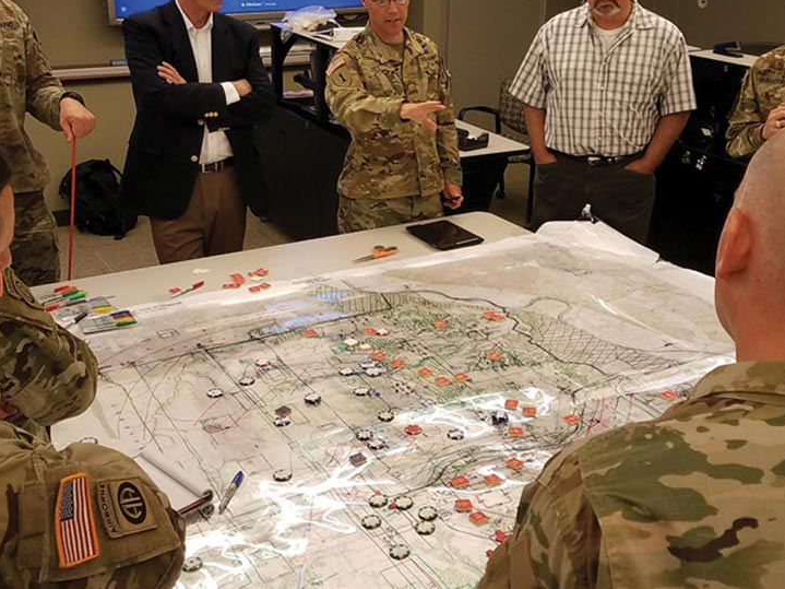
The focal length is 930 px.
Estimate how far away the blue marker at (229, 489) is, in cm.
152.3
